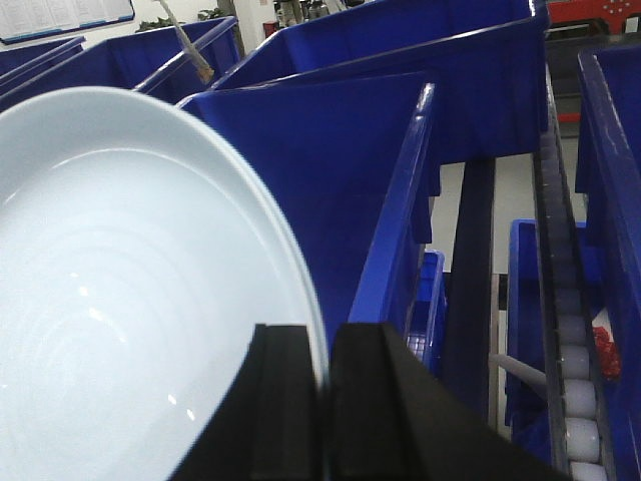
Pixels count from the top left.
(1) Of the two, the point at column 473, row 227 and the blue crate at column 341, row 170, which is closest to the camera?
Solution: point at column 473, row 227
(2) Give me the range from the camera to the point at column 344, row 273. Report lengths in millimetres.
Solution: 575
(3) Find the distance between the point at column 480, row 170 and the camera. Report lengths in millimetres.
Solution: 662
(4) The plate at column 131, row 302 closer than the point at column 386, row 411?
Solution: no
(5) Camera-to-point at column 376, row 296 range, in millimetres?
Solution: 298
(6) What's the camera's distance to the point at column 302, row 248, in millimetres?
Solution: 634
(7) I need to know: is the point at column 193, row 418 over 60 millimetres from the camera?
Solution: yes
